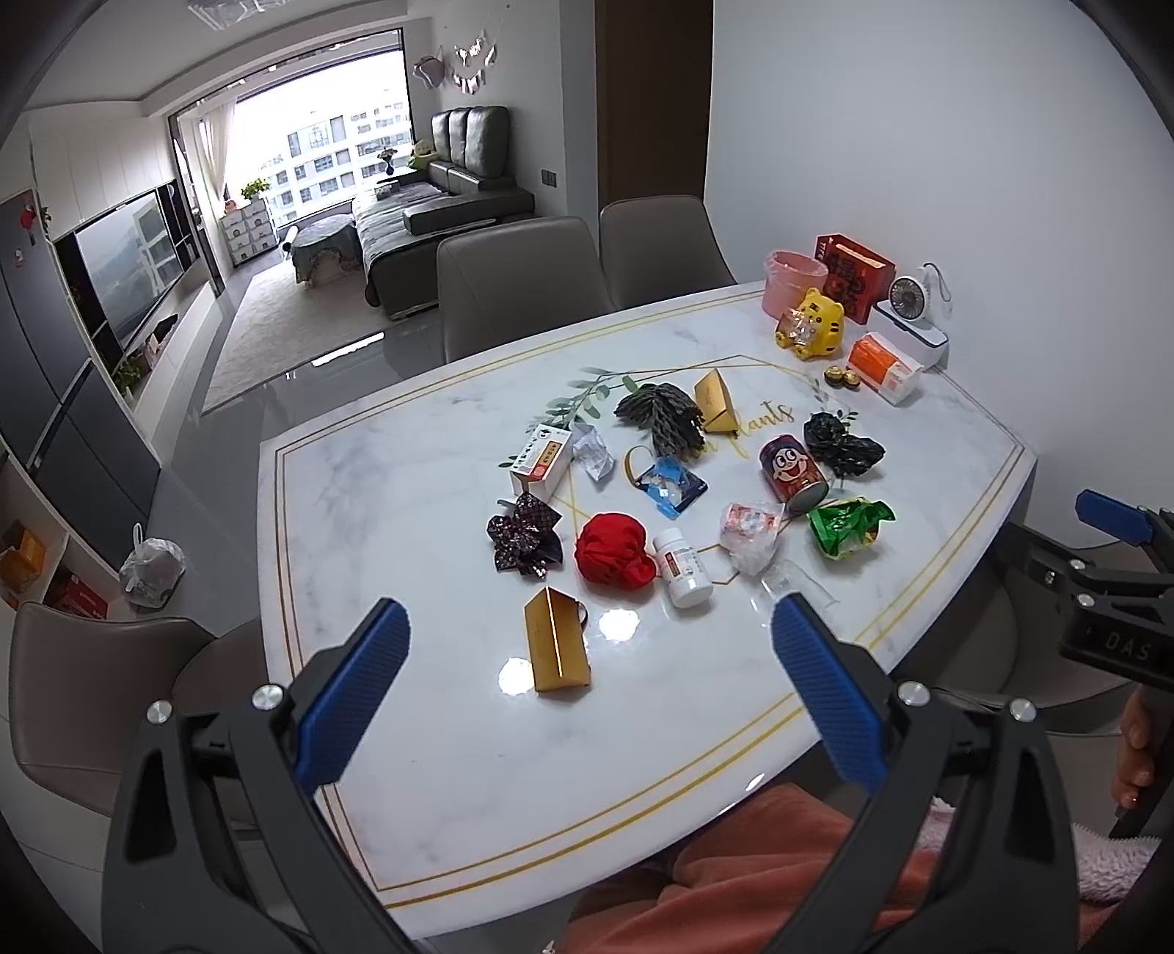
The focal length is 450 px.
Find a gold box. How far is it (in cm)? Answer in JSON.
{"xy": [560, 664], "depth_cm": 38.1}
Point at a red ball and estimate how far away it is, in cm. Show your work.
Pixel: (609, 548)
Opposite edges: (601, 514), (623, 589)
Apparent size = sqrt((623 - 601)^2 + (589 - 514)^2) = 78 px
Actual size ≈ 8.1 cm
Distance = focal length * actual size / apparent size = 450 * 8.1 / 78 = 46.7 cm
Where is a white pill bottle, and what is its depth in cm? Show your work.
Pixel: (679, 561)
Opposite edges: (662, 532), (698, 604)
Apparent size = sqrt((698 - 662)^2 + (604 - 532)^2) = 80 px
Actual size ≈ 8.6 cm
Distance = focal length * actual size / apparent size = 450 * 8.6 / 80 = 48.4 cm
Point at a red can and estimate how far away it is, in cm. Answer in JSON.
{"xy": [797, 478], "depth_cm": 50.0}
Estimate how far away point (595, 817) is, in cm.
31.9
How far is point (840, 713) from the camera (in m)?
0.074
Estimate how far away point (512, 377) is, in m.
0.726
